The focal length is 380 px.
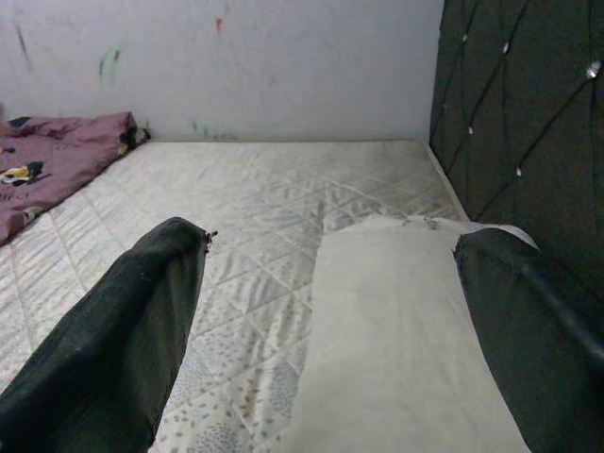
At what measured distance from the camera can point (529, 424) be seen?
74 mm

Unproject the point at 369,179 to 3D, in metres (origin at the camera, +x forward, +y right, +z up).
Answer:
(1.065, 0.181, 0.118)

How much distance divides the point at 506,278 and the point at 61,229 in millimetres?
1024

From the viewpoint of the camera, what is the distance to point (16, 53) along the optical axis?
54.30 inches

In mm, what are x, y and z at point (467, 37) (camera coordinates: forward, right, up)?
(875, 375, 426)

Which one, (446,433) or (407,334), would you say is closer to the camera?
(446,433)

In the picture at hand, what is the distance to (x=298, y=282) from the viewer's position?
27.49 inches

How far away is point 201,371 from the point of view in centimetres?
53.9

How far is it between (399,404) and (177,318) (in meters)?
0.289

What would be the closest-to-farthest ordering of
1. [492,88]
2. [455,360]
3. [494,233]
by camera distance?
[494,233] < [455,360] < [492,88]

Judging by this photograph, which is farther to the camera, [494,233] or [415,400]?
[415,400]

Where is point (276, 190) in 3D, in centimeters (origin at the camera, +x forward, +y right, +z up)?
(103.4, -7.8, 8.6)

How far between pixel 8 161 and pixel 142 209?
2.176 ft

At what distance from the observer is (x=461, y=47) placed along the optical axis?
923mm

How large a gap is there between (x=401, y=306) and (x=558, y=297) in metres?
0.358

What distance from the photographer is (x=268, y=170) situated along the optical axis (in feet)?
3.784

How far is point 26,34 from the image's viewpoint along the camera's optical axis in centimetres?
134.2

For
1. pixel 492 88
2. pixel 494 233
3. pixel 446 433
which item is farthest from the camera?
pixel 492 88

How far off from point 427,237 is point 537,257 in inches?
18.73

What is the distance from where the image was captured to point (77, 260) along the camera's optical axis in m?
0.784

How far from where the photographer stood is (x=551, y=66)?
0.521 metres

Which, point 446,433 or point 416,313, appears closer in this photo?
point 446,433

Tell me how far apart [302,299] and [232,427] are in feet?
0.793
